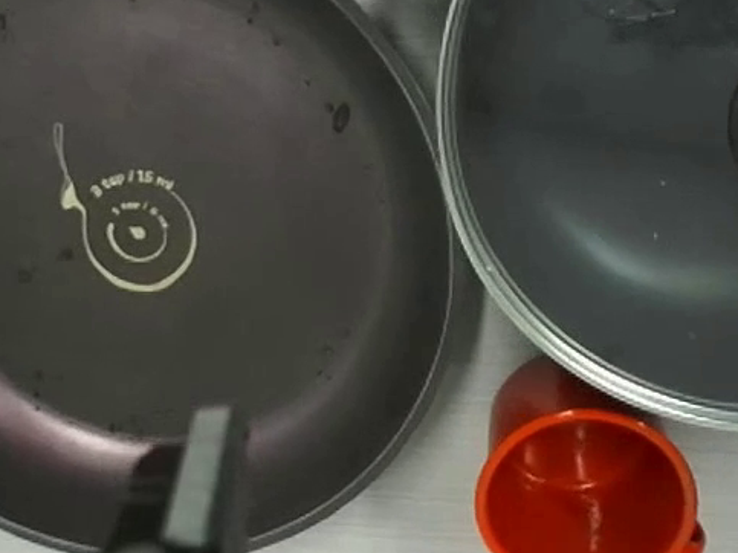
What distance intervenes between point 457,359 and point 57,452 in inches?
8.54

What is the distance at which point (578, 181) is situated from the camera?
439 millimetres

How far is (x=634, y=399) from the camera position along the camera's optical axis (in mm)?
429

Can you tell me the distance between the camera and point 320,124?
518 mm

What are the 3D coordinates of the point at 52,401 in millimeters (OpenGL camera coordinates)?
(-167, -66, -584)

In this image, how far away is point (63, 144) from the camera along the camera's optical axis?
0.533 meters

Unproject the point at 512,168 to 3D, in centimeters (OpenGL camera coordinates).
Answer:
(5.4, 4.1, -43.0)

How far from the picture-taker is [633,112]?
40.4 centimetres

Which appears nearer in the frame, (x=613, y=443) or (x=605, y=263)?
(x=605, y=263)

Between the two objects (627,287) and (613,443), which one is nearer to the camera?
(627,287)

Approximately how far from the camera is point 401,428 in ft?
1.640

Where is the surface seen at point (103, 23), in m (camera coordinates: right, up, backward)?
(-0.121, 0.114, -0.511)

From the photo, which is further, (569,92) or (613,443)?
(613,443)

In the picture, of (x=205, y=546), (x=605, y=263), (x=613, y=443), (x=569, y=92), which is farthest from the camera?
(x=613, y=443)

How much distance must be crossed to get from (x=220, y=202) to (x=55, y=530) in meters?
0.187

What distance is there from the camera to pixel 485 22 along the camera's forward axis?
15.58 inches

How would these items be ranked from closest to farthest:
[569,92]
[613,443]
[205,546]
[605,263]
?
[205,546], [569,92], [605,263], [613,443]

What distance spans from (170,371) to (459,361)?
14.7 centimetres

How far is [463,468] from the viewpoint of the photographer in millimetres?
570

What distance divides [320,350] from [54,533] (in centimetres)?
16.3

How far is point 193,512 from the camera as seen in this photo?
0.127 m

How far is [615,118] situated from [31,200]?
11.36 inches

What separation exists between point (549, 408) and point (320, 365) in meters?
0.128
